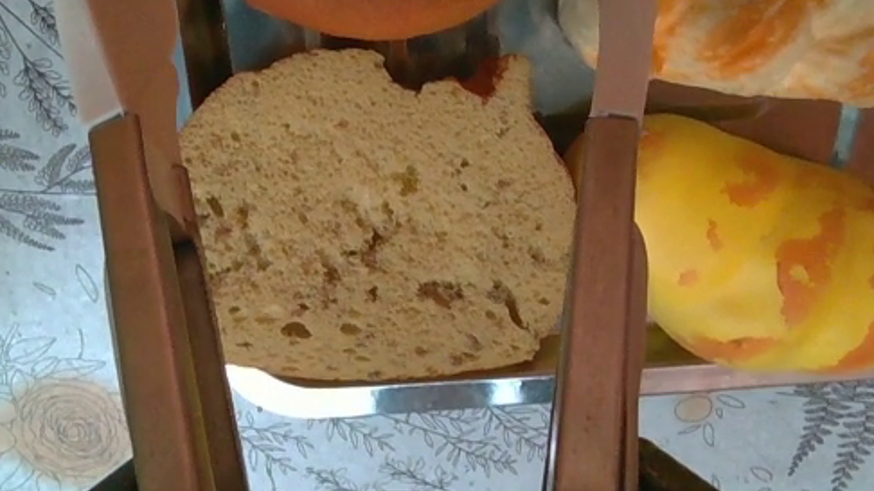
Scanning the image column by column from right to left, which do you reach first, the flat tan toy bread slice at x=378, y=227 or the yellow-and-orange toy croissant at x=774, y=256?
The yellow-and-orange toy croissant.
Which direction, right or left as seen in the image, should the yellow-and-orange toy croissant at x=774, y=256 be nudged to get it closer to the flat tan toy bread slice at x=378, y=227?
Left.
